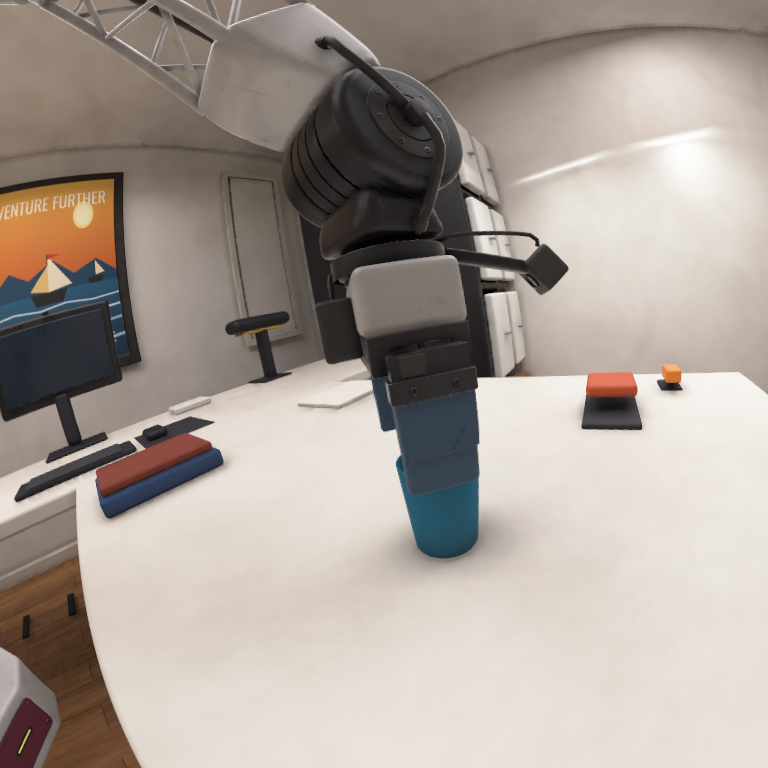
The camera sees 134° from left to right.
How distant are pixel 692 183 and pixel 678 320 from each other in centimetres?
82.7

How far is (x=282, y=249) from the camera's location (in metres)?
2.64

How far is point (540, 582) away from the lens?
7.98 inches

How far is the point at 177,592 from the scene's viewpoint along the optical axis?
0.24 metres

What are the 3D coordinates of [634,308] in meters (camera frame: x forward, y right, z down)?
(1.467, 1.440, -0.434)

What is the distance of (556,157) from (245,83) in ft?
6.91

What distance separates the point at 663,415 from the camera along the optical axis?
39.4 centimetres

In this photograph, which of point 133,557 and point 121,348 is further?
point 121,348

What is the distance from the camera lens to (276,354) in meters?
2.68

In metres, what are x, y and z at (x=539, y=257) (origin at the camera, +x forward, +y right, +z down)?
(0.176, 0.096, -0.078)

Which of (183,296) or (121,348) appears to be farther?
(183,296)

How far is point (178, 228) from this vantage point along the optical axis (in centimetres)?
191.2

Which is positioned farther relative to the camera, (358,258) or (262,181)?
(262,181)

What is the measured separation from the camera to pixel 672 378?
17.97 inches

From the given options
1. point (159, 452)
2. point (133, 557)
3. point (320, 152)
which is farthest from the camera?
point (159, 452)

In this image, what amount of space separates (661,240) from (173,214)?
3215 mm

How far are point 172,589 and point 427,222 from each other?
0.39 meters

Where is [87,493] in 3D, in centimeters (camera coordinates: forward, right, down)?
(48.0, -64.8, 23.9)

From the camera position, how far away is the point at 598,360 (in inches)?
66.34

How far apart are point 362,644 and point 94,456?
3.156ft

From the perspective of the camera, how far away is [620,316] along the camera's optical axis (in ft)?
5.03

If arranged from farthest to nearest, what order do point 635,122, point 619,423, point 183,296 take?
point 183,296, point 635,122, point 619,423

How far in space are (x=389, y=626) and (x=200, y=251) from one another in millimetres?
2627
